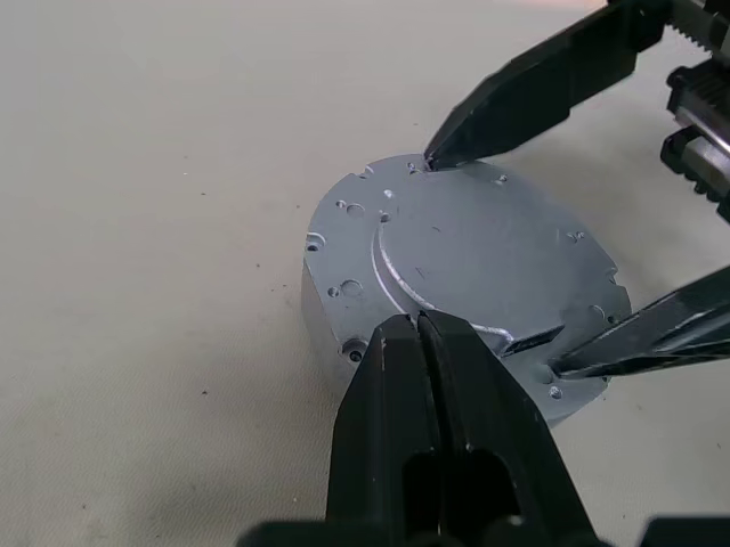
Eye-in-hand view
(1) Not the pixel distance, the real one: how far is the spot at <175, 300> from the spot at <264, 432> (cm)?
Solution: About 4.7 centimeters, straight-line.
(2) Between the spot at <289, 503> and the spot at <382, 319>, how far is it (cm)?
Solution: Straight line: 5.0 centimeters.
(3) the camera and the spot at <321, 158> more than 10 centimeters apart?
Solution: yep
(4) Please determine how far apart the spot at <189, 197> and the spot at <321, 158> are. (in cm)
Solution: Just about 5.3 centimeters.
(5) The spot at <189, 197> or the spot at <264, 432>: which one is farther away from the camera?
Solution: The spot at <189, 197>.
